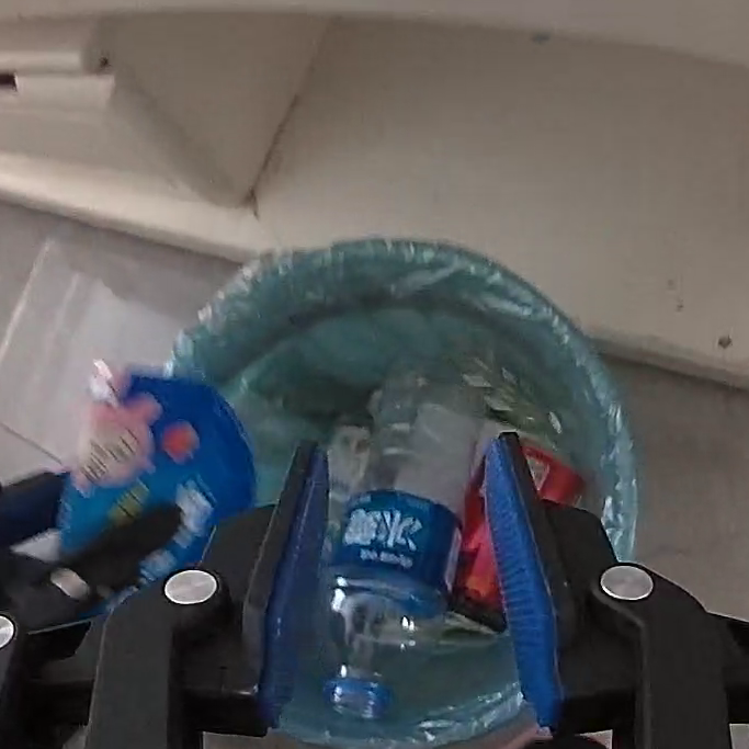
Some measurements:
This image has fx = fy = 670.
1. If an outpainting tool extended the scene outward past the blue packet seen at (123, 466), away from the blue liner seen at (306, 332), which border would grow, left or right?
left
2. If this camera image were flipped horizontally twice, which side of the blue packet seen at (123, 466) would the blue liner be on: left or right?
right
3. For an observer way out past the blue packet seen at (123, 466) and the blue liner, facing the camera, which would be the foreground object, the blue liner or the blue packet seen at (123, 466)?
the blue liner
